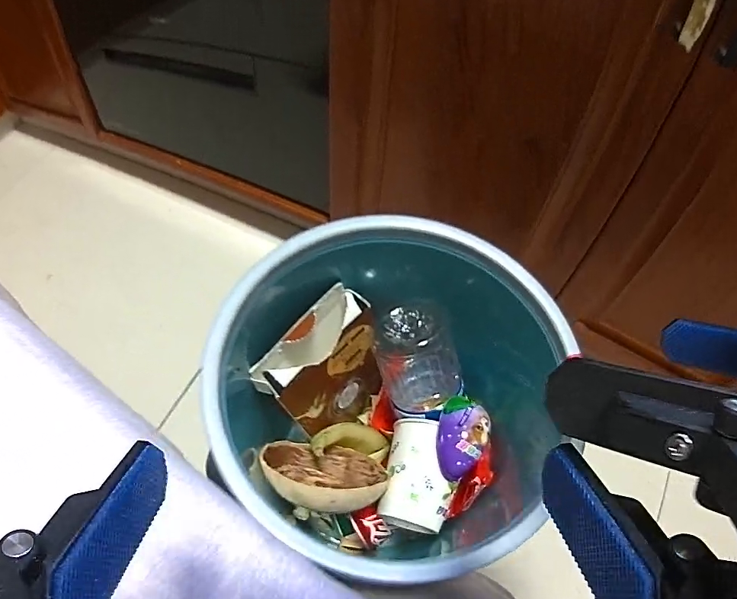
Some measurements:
nearer the camera, the surface at [669, 497] or the surface at [337, 296] - the surface at [337, 296]
camera-to-surface at [587, 323] distance - 62 cm
viewer distance to the surface at [418, 575] - 20 cm
the surface at [371, 280] distance from the surface at [418, 575] - 21 cm
the surface at [503, 97] distance from viewpoint - 43 cm
the surface at [669, 497] ↔ the surface at [337, 296] distance - 68 cm
distance the surface at [587, 323] to the surface at [503, 97] - 36 cm
viewer distance to the surface at [434, 395] - 36 cm
